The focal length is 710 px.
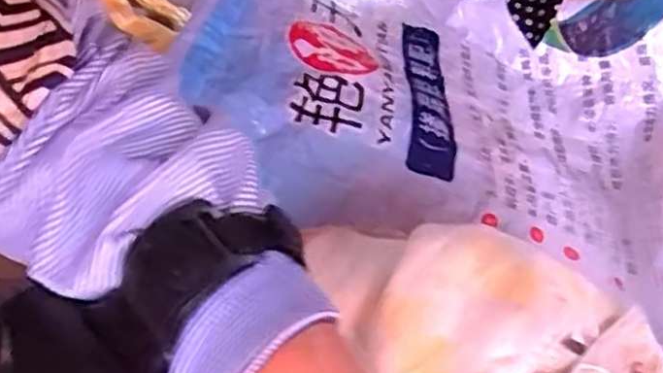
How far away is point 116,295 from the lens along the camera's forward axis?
0.259 metres

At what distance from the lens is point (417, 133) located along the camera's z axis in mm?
644

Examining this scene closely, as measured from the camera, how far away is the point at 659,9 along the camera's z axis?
74.5cm

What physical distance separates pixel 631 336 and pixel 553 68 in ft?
1.469

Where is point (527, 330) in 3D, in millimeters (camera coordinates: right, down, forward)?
(102, 74, 369)

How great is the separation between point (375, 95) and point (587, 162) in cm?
27.8

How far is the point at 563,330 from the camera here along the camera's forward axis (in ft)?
1.200

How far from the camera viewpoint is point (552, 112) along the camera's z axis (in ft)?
2.636

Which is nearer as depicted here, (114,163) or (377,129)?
(114,163)

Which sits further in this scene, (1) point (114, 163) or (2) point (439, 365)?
(2) point (439, 365)

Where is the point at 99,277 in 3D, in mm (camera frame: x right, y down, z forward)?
(-78, 30, 259)

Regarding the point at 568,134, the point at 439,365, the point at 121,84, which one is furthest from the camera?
the point at 568,134

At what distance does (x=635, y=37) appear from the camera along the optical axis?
75.9 centimetres

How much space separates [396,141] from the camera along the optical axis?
630 millimetres

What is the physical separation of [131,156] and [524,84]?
2.118ft

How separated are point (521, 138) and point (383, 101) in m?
0.187

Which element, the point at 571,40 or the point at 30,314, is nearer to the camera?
the point at 30,314

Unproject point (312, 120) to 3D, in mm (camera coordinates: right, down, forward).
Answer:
(-15, -57, 613)

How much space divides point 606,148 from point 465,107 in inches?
7.35

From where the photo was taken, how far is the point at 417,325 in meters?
0.373

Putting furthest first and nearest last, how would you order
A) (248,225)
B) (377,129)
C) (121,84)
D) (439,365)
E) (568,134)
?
(568,134)
(377,129)
(439,365)
(121,84)
(248,225)

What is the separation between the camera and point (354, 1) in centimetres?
81.7

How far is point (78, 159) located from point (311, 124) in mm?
351
